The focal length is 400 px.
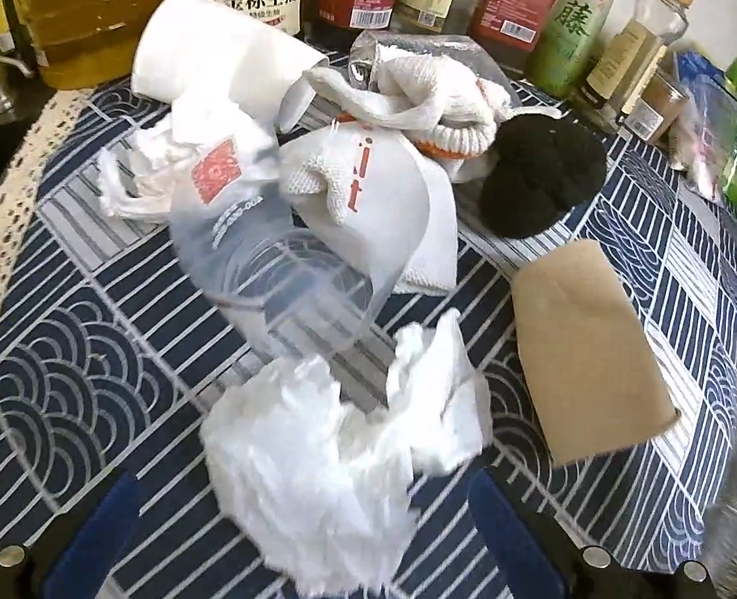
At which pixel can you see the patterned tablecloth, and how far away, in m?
[57,353], 0.133 m

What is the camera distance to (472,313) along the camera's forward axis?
18.7cm

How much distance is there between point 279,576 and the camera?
11.6 centimetres

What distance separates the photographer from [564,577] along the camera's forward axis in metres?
0.060

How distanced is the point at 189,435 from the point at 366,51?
0.215 meters

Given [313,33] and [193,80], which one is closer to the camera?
[193,80]

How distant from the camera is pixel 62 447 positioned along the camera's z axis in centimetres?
11.6

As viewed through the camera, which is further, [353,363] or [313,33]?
[313,33]

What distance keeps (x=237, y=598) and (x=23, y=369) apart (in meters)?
0.132

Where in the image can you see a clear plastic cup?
[279, 275]

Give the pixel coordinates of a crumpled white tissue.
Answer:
(332, 445)

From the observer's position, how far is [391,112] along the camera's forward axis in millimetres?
149

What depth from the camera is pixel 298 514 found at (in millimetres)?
95

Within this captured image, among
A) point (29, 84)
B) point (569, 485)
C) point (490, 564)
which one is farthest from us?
point (29, 84)

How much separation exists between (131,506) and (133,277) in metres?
0.108

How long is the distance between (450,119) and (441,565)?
0.573 feet

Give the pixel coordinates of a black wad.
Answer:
[542,173]

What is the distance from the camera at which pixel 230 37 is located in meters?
0.167

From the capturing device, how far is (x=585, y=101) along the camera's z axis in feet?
1.019

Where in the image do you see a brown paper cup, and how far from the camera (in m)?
(588, 353), 0.143 m

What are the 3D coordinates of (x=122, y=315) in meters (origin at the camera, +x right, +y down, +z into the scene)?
(-0.103, 0.004, 0.148)

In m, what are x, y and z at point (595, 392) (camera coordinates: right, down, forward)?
(0.091, 0.032, 0.138)
